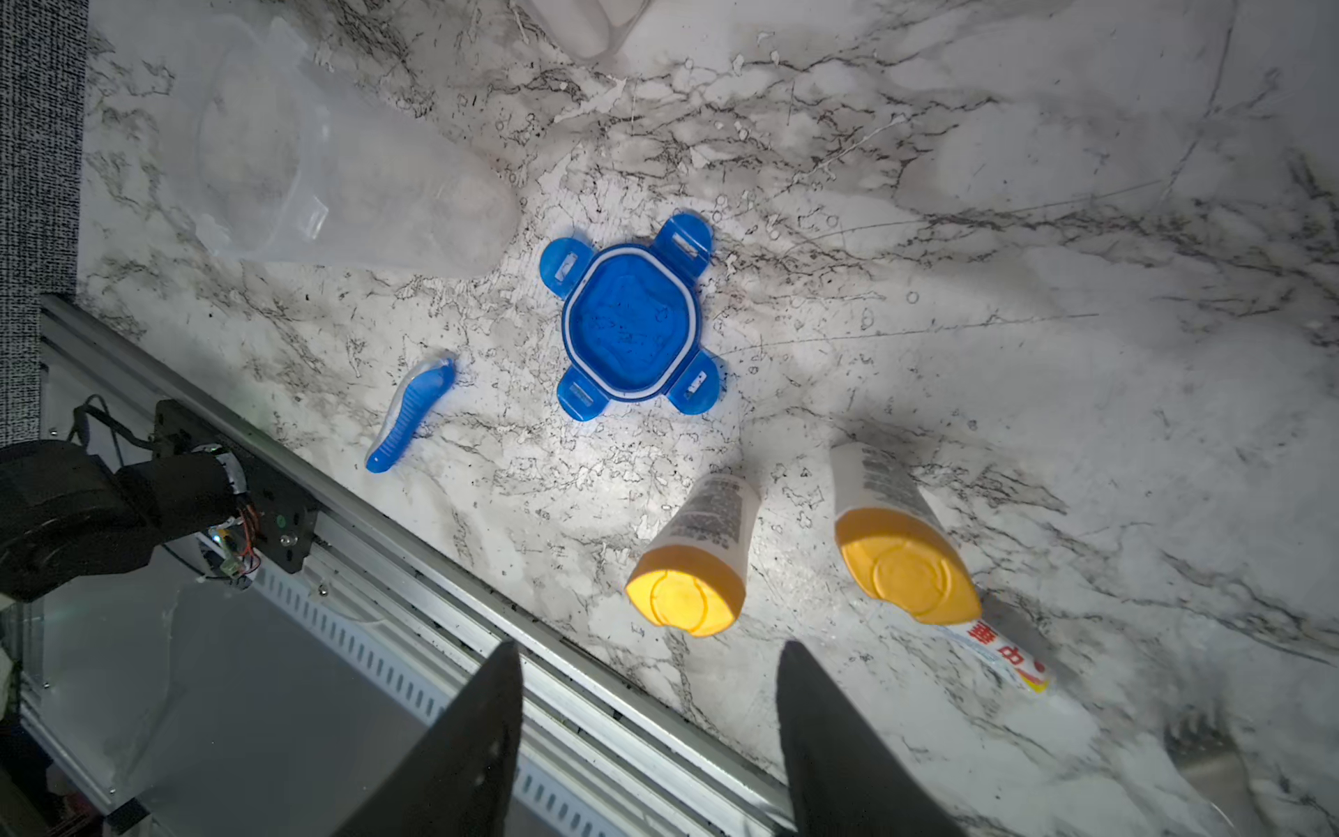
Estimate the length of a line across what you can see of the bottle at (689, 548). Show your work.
Actual span: about 3.8 cm
Edges: (653, 538), (747, 565)
Span in the image = sqrt((747 - 653)^2 + (565 - 538)^2) = 98 px
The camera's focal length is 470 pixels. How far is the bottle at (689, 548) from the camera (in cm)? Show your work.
Distance = focal length * actual span / span in the image = 470 * 3.8 / 98 = 18.2 cm
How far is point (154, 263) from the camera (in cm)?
42.3
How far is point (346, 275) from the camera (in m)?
0.351
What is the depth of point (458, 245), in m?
0.269
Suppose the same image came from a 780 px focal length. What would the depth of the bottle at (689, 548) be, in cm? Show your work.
Distance = focal length * actual span / span in the image = 780 * 3.8 / 98 = 30.2 cm
